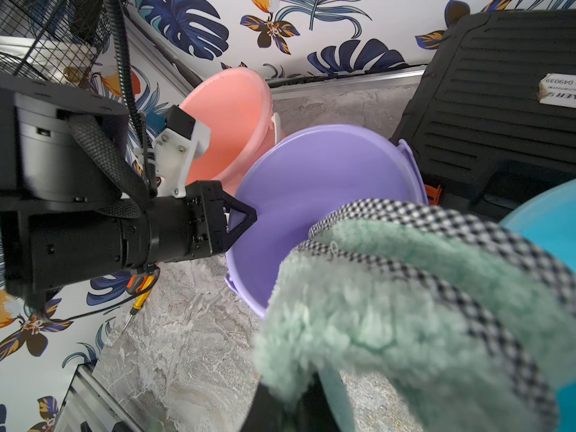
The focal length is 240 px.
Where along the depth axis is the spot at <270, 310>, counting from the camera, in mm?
70mm.
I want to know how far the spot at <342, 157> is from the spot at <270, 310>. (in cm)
22.6cm.
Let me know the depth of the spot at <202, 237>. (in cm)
23.0cm.
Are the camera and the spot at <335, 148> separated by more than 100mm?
Yep.
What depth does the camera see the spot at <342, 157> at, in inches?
10.6in.
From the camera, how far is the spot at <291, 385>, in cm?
6.3cm.
